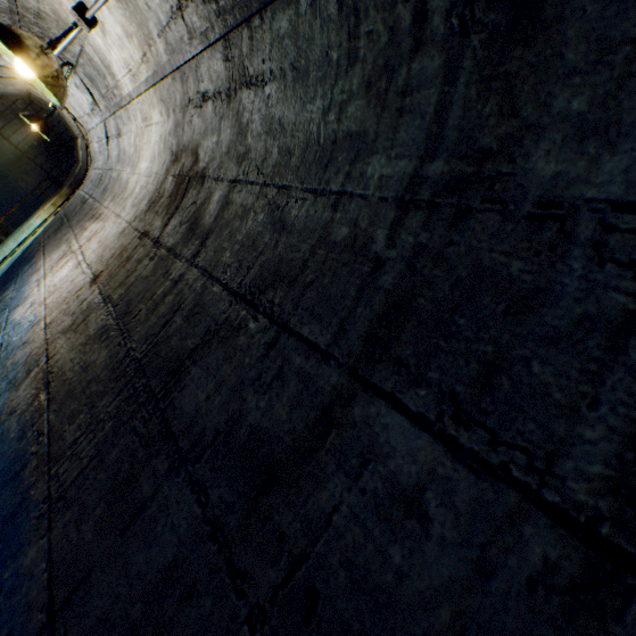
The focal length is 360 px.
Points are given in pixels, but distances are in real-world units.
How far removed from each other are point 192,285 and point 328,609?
3.07 ft

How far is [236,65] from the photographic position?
48.3 inches

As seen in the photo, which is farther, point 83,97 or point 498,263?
point 83,97

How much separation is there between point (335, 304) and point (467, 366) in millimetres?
284

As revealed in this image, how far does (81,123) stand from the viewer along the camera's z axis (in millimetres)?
5061

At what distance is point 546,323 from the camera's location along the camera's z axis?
0.44 meters

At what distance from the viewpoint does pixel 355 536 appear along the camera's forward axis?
0.47 meters

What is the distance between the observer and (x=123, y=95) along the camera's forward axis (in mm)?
2658

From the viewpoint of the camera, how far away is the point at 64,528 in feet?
2.65

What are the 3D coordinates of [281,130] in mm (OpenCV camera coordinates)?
(-106, -548, 1040)

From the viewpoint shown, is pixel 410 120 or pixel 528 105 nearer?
pixel 528 105

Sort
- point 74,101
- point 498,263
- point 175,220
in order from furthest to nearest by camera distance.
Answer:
point 74,101, point 175,220, point 498,263

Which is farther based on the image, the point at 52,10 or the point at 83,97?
the point at 83,97

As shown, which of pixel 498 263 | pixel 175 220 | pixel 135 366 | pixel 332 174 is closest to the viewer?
pixel 498 263

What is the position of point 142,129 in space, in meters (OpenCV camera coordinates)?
(-1.21, -1.31, 2.47)

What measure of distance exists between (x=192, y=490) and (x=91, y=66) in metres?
3.63

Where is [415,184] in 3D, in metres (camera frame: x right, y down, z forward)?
(0.18, -0.24, 0.65)

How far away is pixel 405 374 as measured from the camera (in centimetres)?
54

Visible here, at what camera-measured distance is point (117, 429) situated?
3.03 feet

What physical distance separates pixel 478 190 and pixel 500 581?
1.63 feet

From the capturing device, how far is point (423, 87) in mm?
650

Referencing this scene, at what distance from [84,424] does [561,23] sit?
132 cm

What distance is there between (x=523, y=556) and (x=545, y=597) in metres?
0.03
